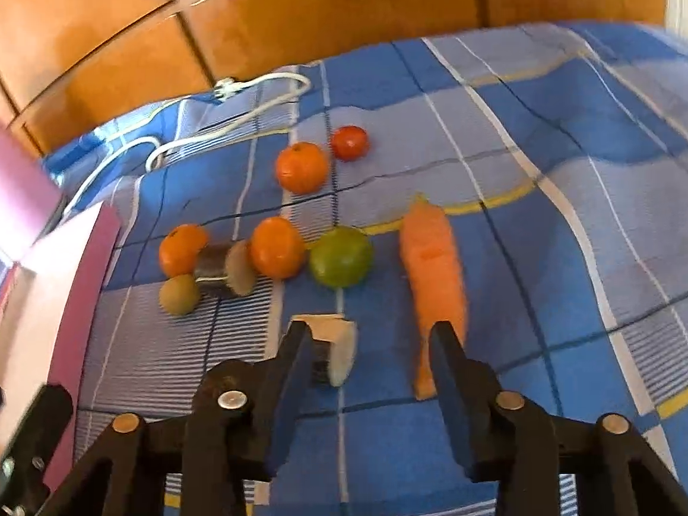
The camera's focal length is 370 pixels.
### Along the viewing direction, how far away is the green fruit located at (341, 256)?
Approx. 18.6 cm.

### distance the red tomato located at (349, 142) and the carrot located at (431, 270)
Approx. 14.0 cm.

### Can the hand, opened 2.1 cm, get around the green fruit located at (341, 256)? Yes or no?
No.

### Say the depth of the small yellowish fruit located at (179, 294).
Approx. 20.2 cm.

